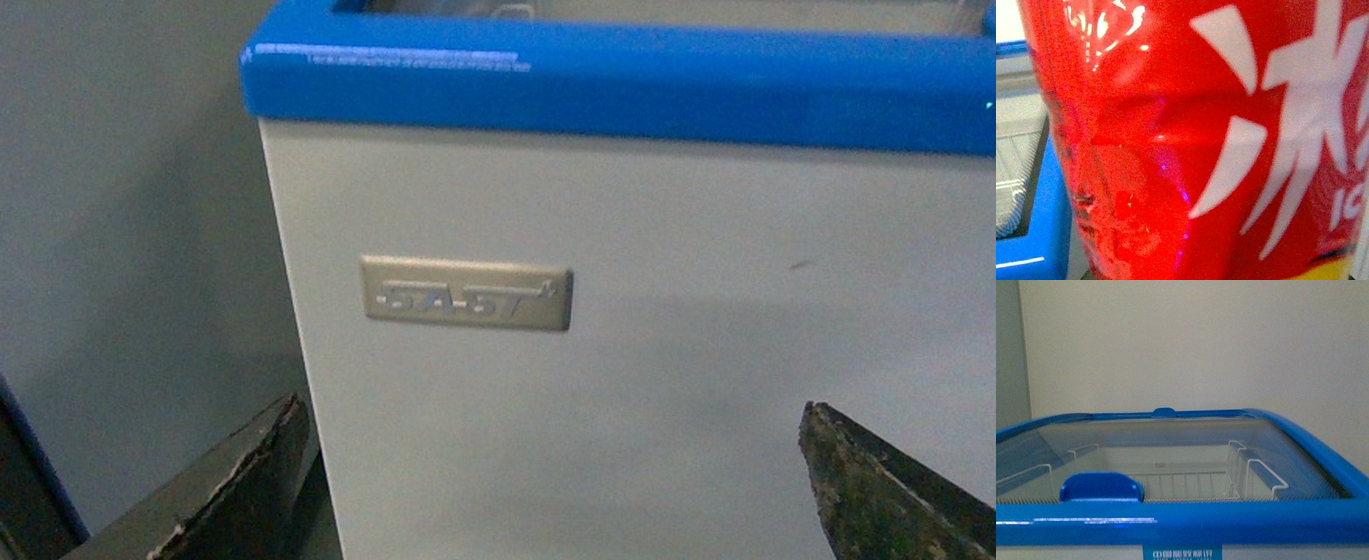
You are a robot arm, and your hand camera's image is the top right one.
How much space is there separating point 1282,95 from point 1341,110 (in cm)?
1.4

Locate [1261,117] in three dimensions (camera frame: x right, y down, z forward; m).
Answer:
(0.014, -0.004, 0.055)

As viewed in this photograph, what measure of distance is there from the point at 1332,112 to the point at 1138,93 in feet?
0.119

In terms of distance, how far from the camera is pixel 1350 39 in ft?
0.197

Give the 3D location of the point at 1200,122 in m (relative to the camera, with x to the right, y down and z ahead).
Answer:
(0.003, -0.003, 0.053)

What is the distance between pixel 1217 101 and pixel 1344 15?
0.029 meters

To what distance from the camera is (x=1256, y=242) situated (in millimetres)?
58

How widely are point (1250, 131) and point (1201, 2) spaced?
0.074ft

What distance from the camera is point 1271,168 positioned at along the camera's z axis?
5.7 centimetres

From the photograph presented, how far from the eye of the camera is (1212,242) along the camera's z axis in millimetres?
57

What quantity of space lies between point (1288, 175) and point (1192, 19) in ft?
0.104

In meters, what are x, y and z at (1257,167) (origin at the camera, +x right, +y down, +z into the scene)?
(0.013, 0.005, 0.056)

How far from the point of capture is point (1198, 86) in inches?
2.03

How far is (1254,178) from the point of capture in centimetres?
5.6

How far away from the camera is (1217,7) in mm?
50

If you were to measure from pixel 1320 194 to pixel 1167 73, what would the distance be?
0.119ft

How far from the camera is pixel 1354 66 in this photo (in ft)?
0.204

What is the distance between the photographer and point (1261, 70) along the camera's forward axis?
5.4cm
